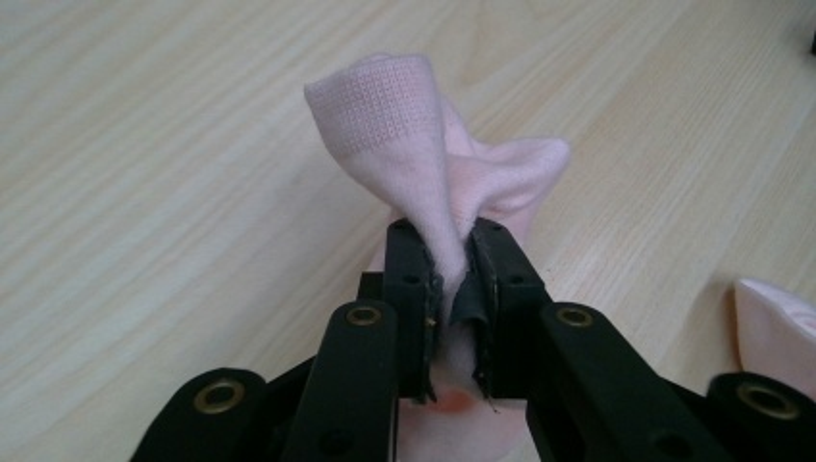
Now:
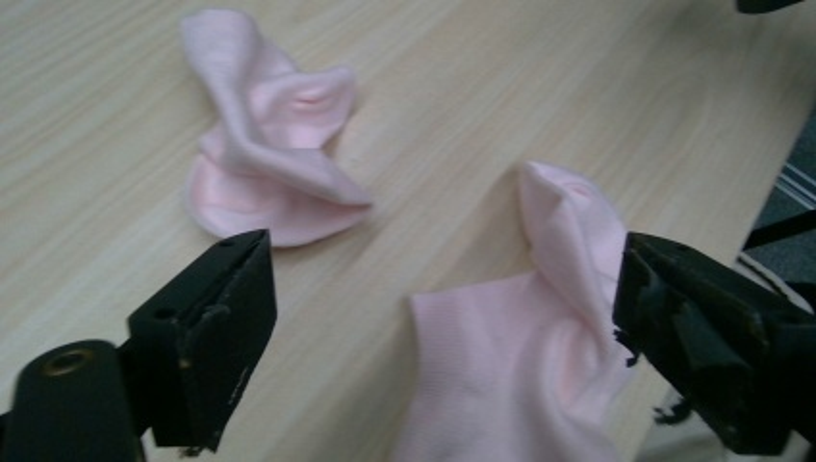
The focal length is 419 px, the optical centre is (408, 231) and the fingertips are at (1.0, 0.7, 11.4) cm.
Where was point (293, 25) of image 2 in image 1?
[462, 88]
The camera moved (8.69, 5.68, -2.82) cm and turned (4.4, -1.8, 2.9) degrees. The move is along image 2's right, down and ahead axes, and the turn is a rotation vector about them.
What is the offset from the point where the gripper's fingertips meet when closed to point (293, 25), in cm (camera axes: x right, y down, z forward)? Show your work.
Match in image 1: (462, 88)
Lens distortion: small
With the camera's turn undone = (462, 88) rotated by (-4.4, 1.8, -2.9) degrees = (468, 120)
Shift in x = 468 - 293 = 175 px
Pixels from centre = 468 - 408 = 60 px
Depth = (focal length × move right - pixels from centre × move ahead) / shift = (419 × 8.69 - 60 × (-2.82)) / 175 = (3641.11 - (-169.2)) / 175 = 3810.31 / 175 = 21.8 cm
Right of the camera = (x - centre x) × depth / focal length = (293 - 408) × 21.8 / 419 = -6.0 cm
Down from the camera = (y - centre y) × depth / focal length = (25 - 231) × 21.8 / 419 = -10.7 cm
Offset = (right, down, depth) - fingertips = (-6.0, -10.7, 21.8) - (1.0, 0.7, 11.4) = (-7.0, -11.4, 10.4) cm
Between the fingers? no
